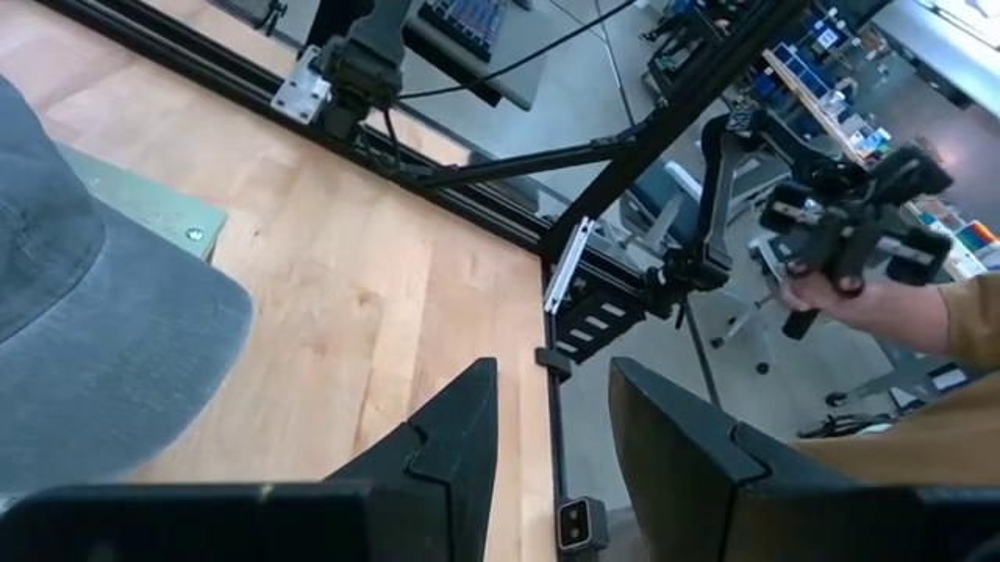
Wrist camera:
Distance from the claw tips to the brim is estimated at 203 mm.
